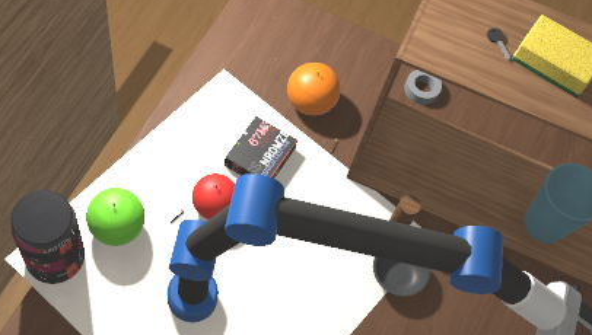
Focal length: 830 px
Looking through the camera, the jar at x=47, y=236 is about 101 cm away.
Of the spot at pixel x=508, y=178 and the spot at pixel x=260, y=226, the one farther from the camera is the spot at pixel x=508, y=178.
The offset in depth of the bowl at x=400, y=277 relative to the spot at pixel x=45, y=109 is -47 cm.
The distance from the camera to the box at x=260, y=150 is 123 cm.
